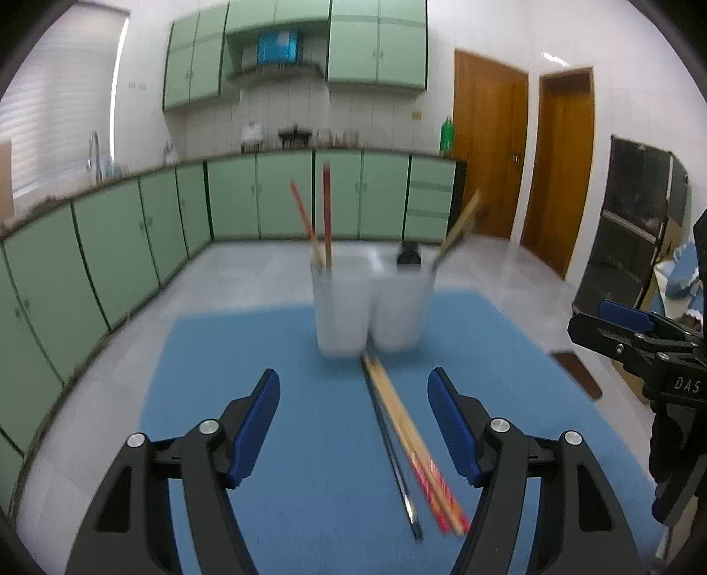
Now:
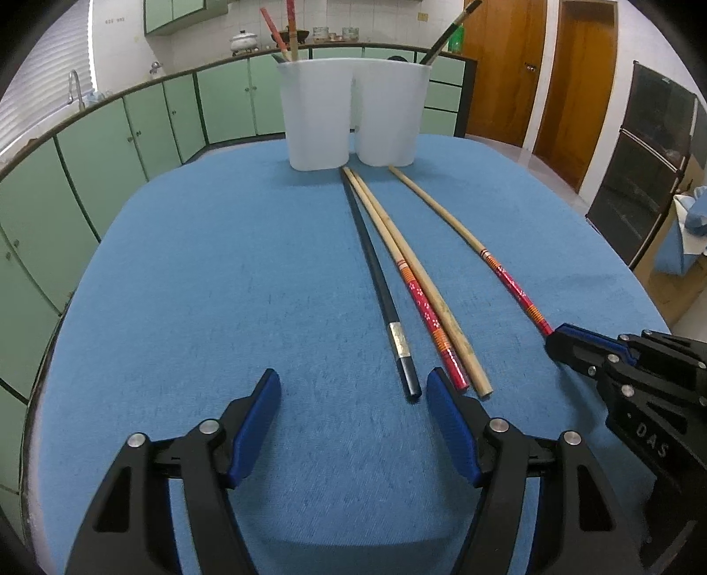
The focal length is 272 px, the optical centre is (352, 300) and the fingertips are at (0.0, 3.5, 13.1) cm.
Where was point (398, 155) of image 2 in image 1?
[407, 339]
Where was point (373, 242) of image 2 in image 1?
[392, 438]
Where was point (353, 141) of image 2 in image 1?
[369, 322]
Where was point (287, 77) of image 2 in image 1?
[322, 284]
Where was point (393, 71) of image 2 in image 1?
[405, 283]
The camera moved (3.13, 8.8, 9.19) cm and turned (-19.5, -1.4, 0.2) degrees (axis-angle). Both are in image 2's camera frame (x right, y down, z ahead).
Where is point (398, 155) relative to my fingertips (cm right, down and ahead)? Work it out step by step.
Match in image 1: (407, 339)
Lens distortion: too large to triangulate
Estimated depth ≈ 25.5 cm
Right of the camera ≈ 4.9 cm
Down from the camera ≈ -15.3 cm
Offset = (right, down, depth) − fingertips = (4.9, -15.3, 25.5) − (0.0, 3.5, 13.1) = (4.9, -18.8, 12.4) cm
Between the fingers? no
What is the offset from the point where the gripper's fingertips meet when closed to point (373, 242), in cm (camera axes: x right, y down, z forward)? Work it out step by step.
Match in image 1: (392, 438)
Lens distortion: too large to triangulate
Estimated depth ≈ 18.3 cm
Right of the camera = (x − centre x) × depth / focal length = (373 − 352) × 18.3 / 272 = 1.4 cm
Down from the camera = (y − centre y) × depth / focal length = (242 − 300) × 18.3 / 272 = -3.9 cm
Offset = (right, down, depth) − fingertips = (1.4, -3.9, 18.3) − (0.0, 3.5, 13.1) = (1.4, -7.4, 5.2) cm
Between the fingers? no
